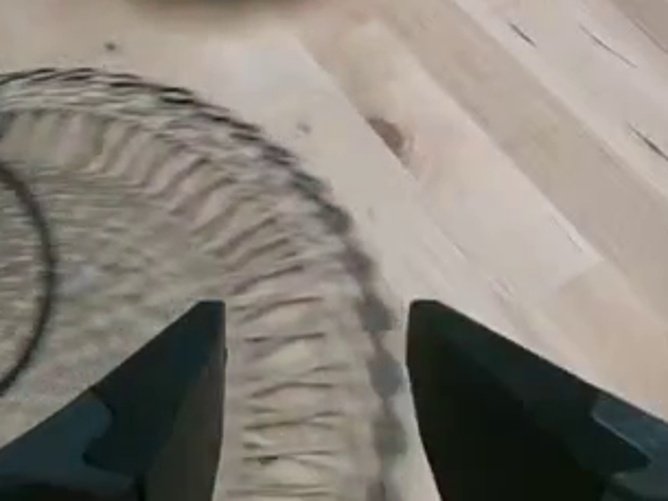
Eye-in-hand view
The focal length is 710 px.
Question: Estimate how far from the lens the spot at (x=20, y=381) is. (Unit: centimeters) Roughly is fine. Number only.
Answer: 31

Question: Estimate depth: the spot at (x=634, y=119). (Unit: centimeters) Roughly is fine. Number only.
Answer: 36

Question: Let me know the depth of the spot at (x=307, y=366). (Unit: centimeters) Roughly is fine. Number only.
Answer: 31

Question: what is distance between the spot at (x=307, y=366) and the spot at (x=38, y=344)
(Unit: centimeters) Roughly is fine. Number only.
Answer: 12

